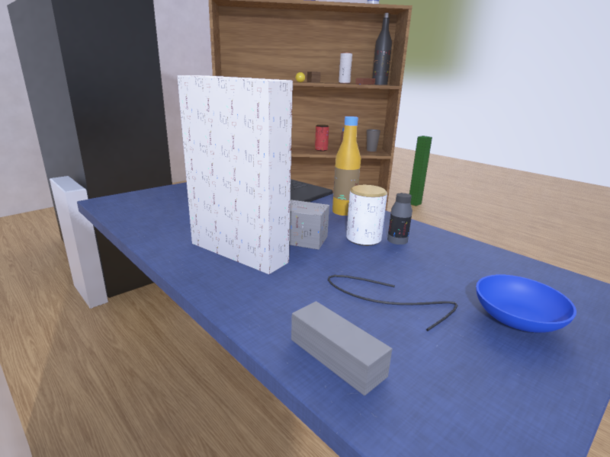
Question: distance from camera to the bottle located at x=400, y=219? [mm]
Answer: 766 mm.

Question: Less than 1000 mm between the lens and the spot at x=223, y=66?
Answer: Nope.

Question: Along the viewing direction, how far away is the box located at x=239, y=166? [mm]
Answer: 617 mm.

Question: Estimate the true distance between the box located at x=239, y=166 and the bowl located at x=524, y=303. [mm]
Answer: 498 mm.

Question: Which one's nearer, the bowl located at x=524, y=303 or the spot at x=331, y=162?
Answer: The bowl located at x=524, y=303.

